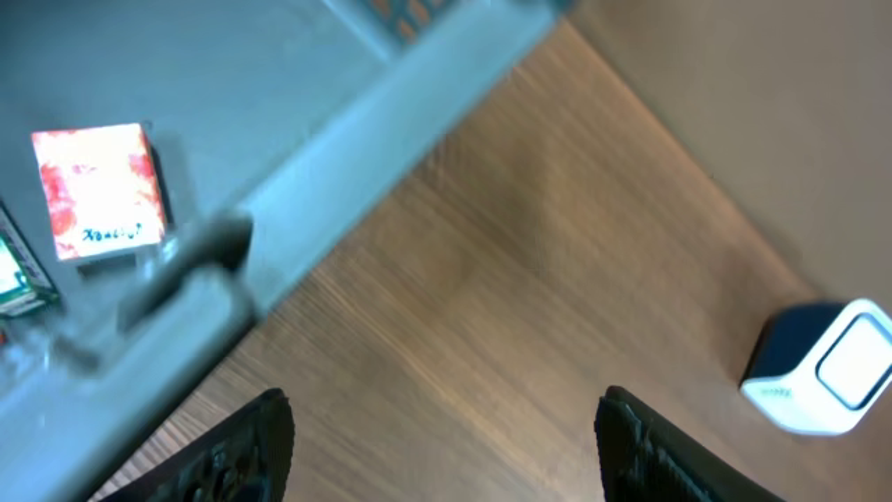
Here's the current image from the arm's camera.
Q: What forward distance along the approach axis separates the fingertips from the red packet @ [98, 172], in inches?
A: about 7.6 in
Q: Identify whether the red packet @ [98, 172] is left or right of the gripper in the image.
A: left
